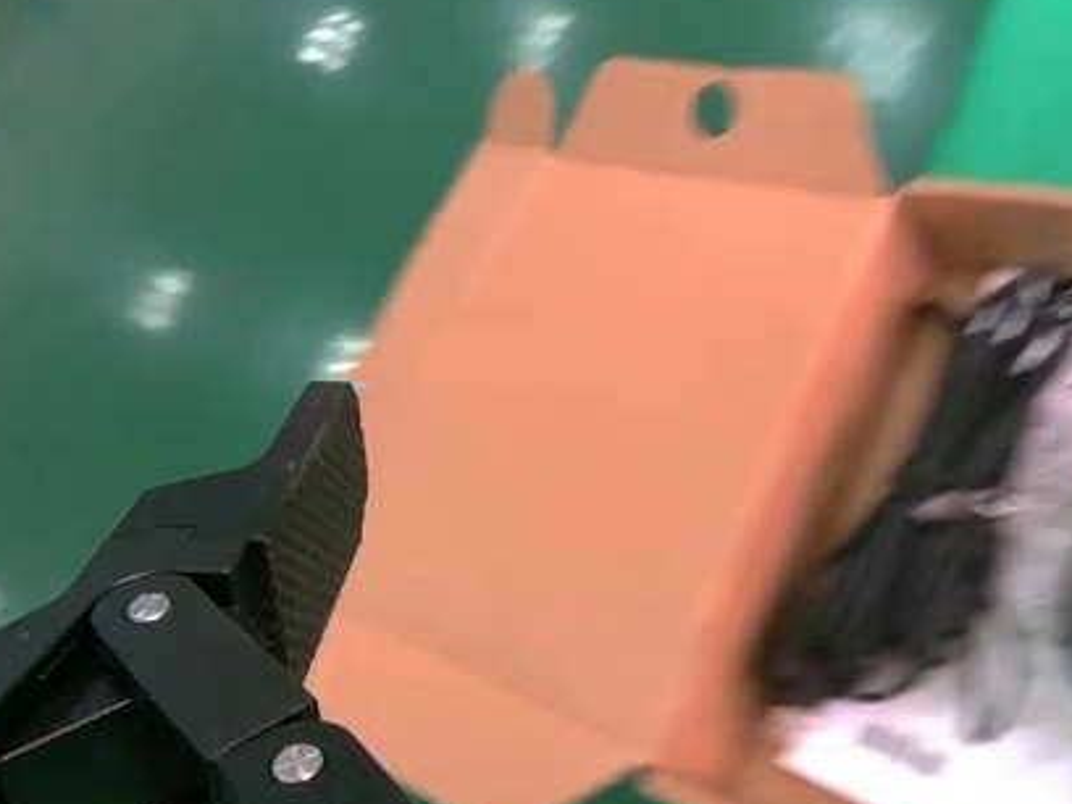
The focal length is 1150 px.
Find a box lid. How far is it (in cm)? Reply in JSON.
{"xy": [639, 298], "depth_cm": 48.3}
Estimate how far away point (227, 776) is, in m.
0.086
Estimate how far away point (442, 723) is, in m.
0.403
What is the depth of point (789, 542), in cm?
41.6
